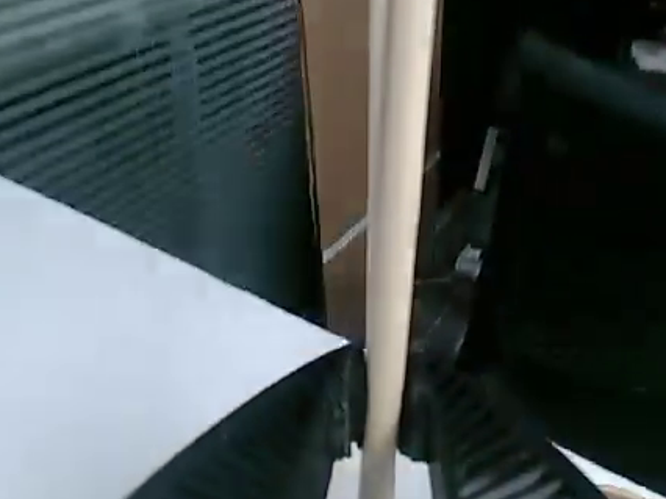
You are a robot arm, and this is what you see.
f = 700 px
(1) What's the z-distance of the wooden chopstick at (399,157) from the camera? [inches] No need to be exact. Reply in plain English.
Solution: From the lens, the wooden chopstick at (399,157) is about 5 inches away.
(2) Find the distance between pixel (153,338) and the camera. [inches] No need to be exact. Reply in plain English.
Solution: Measured from the camera, pixel (153,338) is 19 inches away.
(3) Between pixel (275,482) and pixel (557,104), how much farther out is the latter? [inches] No need to be exact. Reply in plain English.
Solution: Pixel (557,104) is farther from the camera than pixel (275,482) by 16 inches.
(4) How far back from the lens is pixel (610,379)? [inches] No need to be exact. Reply in plain English.
Solution: Pixel (610,379) appears at a camera distance of 28 inches.
(5) Tell me how much more distant pixel (632,451) is than pixel (252,420). [inches] No need to be exact. Reply in plain English.
Solution: Relative to pixel (252,420), pixel (632,451) is further back by 26 inches.
(6) camera to pixel (407,169) distance pls
[inches] No need to be exact. Reply in plain English.
Solution: In this image, the depth of pixel (407,169) is roughly 5 inches.
